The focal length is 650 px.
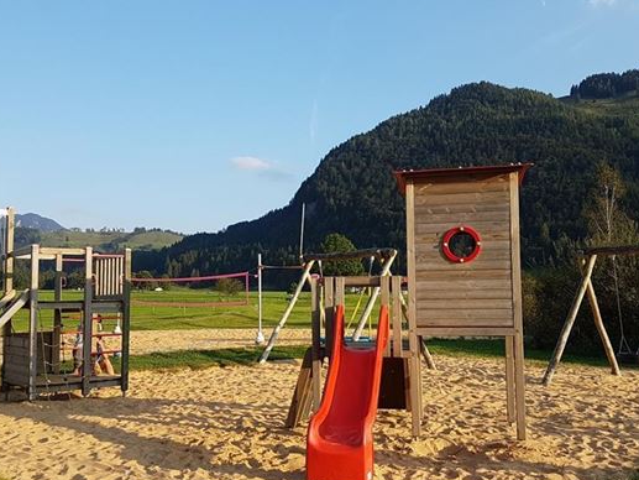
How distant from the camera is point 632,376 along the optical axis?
13.8 metres

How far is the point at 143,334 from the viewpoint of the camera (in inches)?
980

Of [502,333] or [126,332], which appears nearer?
[502,333]

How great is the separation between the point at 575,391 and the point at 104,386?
8.70 metres

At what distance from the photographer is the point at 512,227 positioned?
8224 mm

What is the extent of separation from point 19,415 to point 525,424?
7.72 meters

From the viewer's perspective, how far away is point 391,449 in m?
7.71

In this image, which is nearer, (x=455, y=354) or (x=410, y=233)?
(x=410, y=233)

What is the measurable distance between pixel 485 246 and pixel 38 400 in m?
8.34

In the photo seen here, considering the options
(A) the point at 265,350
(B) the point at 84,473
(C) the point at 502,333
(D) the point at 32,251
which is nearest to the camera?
(B) the point at 84,473

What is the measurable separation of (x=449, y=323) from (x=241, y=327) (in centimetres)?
2190

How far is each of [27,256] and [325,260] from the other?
650 centimetres

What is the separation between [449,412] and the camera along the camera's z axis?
9810mm

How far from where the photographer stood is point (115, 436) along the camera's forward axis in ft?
28.5

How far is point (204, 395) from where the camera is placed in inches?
461

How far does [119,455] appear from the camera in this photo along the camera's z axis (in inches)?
301

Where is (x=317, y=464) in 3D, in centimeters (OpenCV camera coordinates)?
(-2, 225, 644)

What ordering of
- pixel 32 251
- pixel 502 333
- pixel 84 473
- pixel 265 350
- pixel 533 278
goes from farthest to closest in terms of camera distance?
pixel 533 278 → pixel 265 350 → pixel 32 251 → pixel 502 333 → pixel 84 473

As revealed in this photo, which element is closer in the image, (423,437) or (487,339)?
(423,437)

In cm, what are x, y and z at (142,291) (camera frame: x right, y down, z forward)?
(-1918, 560, 7027)

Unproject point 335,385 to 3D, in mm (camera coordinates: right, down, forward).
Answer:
(192, 1723, 7620)

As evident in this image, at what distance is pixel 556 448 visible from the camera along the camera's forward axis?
762 cm

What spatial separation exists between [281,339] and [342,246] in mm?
47257
